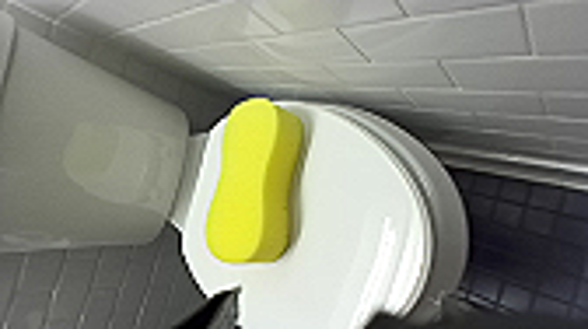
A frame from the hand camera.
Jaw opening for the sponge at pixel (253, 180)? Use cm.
10.4 centimeters
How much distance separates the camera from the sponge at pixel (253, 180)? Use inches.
16.7 inches
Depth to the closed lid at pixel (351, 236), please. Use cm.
37.5 centimeters
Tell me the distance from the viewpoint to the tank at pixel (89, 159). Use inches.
22.4 inches
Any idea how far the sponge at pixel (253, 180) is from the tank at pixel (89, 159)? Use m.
0.356 meters
